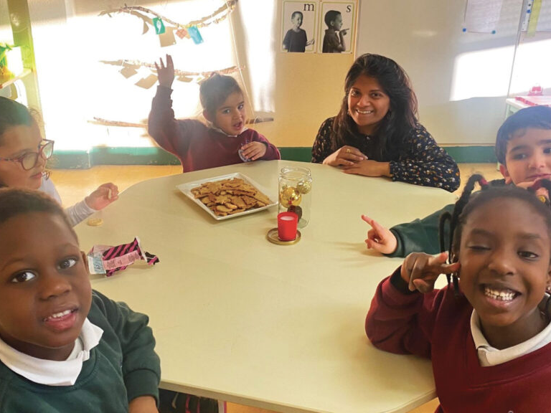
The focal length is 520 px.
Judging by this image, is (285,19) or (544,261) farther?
(285,19)

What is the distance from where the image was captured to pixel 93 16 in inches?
135

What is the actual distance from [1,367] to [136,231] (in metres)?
0.74

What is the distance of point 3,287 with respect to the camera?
2.50 ft

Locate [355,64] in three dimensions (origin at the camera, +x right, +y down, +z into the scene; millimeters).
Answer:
(308, -545, 1995)

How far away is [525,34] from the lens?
3624 mm

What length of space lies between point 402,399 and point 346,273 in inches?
16.4

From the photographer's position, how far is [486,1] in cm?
352

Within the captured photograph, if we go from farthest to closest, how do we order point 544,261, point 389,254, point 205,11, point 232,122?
point 205,11 > point 232,122 > point 389,254 > point 544,261

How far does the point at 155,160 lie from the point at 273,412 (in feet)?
8.12

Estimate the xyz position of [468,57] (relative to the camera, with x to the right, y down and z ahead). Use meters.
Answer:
(1.37, -1.05, 3.67)

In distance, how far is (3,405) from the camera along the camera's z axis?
0.74 meters

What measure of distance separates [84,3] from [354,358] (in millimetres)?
3234

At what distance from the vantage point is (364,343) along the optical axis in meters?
1.03

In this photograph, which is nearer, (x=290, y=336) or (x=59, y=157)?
(x=290, y=336)

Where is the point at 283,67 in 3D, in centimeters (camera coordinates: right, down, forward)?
(5, -98, 364)

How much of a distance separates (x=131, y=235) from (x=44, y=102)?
2.61 meters

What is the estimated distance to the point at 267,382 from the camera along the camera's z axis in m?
0.93

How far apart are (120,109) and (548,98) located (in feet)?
9.69

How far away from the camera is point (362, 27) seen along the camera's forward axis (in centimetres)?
356

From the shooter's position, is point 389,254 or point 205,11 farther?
point 205,11

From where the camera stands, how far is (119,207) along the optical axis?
1.64 m

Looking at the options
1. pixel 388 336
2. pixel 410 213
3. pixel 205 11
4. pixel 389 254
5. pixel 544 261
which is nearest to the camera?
pixel 544 261
